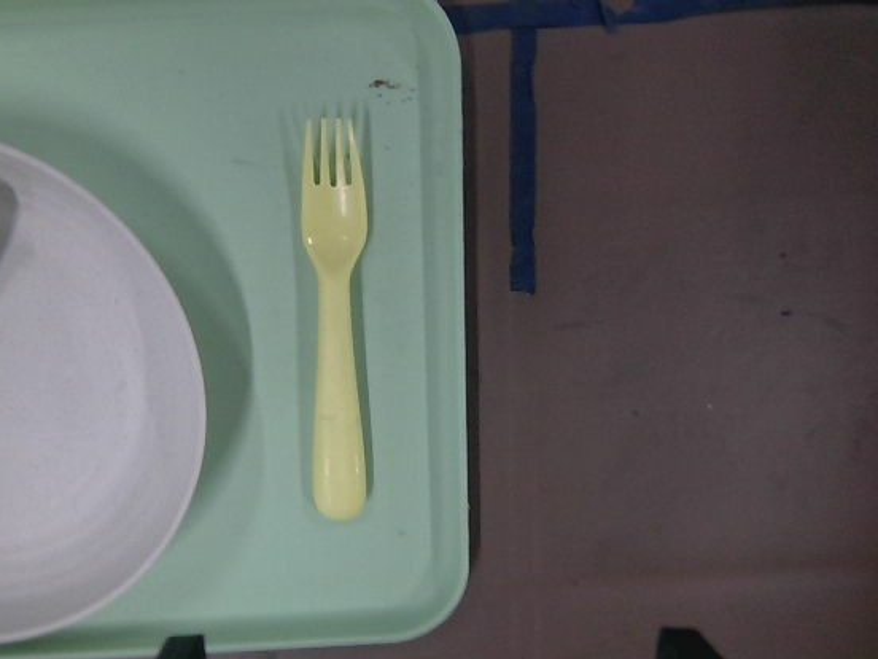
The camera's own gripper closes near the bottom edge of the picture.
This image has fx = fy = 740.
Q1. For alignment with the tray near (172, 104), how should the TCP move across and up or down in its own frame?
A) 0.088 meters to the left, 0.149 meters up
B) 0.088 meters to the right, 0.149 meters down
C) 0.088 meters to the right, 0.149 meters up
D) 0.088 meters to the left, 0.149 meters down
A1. A)

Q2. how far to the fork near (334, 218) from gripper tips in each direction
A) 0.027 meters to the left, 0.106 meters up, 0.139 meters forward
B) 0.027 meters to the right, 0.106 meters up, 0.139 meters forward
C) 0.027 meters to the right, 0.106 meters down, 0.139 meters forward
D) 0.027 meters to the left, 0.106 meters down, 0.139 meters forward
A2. A)

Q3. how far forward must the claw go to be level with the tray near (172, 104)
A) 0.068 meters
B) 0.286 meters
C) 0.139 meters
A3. C)

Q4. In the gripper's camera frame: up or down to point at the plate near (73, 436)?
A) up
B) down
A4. A)

